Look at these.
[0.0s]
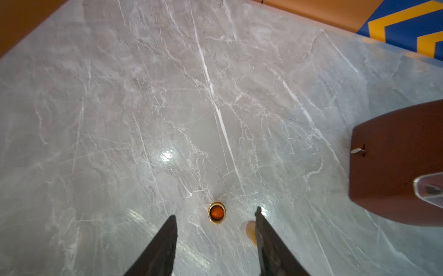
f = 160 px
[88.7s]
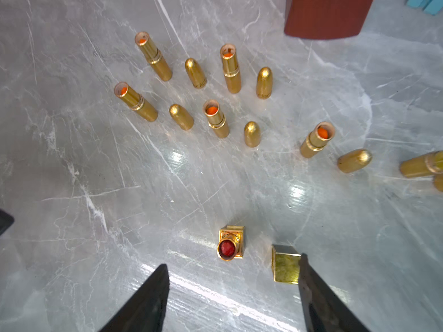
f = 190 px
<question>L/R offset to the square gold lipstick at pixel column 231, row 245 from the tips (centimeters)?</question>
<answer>The side-to-side move that centers the gripper on the square gold lipstick at pixel column 231, row 245 is 0.4 cm left.</answer>
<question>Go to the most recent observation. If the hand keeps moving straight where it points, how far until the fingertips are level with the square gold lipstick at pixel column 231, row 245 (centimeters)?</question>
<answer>Along where the gripper points, the separation between its tips and the square gold lipstick at pixel column 231, row 245 is 5.3 cm.</answer>
